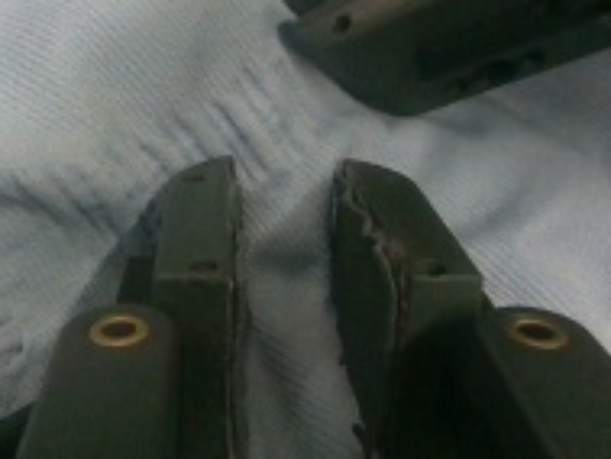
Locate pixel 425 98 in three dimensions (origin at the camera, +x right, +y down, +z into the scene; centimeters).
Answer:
(1.7, -1.9, 10.5)

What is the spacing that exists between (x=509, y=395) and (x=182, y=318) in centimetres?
3.2

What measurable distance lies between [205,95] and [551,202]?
5.8cm

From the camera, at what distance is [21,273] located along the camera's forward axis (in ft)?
0.299

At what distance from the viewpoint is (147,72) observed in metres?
0.100

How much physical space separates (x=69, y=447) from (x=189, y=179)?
46mm

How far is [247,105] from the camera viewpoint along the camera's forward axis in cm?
10.1

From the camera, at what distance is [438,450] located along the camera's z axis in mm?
81

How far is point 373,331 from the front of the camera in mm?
81

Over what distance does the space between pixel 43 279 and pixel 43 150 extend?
0.018 metres

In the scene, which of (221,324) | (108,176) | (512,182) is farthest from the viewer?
(512,182)

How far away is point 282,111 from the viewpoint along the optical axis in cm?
10.2

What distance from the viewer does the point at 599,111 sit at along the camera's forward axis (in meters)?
0.126

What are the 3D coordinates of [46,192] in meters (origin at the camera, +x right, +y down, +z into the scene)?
(-0.035, -0.005, 0.092)

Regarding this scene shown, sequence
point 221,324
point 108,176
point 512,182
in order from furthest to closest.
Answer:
point 512,182, point 108,176, point 221,324

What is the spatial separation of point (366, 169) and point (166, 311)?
38mm

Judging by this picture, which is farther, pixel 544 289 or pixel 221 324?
pixel 544 289

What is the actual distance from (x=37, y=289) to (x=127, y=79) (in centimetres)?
3.3

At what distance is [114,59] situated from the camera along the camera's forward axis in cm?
9.9

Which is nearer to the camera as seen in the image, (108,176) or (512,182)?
(108,176)

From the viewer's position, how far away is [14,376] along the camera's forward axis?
8.7 cm

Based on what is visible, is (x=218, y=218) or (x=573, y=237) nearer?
(x=218, y=218)

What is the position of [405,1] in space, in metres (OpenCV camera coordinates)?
(0.014, -0.033, 0.102)
